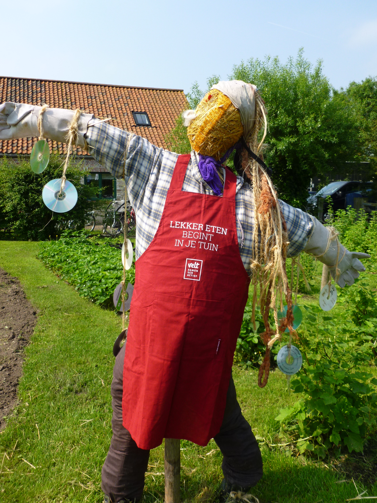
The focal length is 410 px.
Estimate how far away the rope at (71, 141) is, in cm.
142.5
